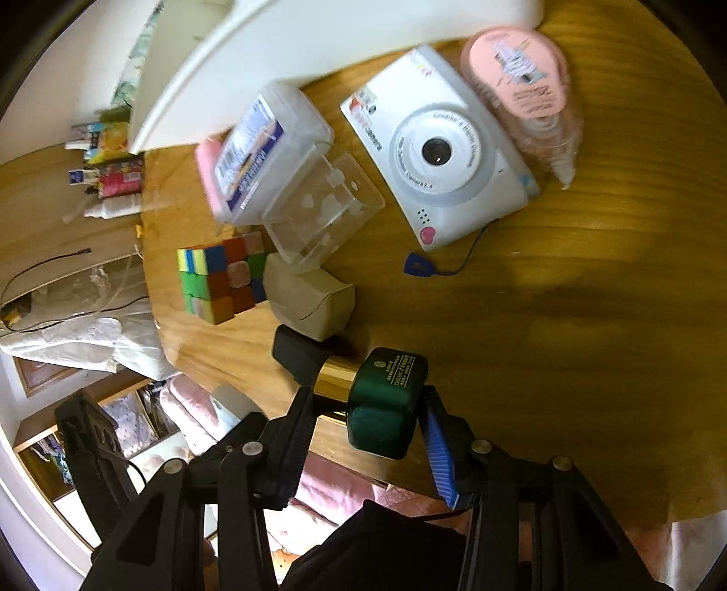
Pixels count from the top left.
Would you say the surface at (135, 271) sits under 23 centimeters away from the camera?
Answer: nope
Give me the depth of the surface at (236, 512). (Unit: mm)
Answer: From where the picture was taken, the surface at (236, 512) is about 49 millimeters away.
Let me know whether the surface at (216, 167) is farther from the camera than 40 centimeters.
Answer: nope
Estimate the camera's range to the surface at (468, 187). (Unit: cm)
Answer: The surface at (468, 187) has a depth from the camera of 10.5 centimeters.
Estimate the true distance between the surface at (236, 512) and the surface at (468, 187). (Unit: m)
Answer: distance from the surface at (236, 512) to the surface at (468, 187) is roughly 0.138 meters
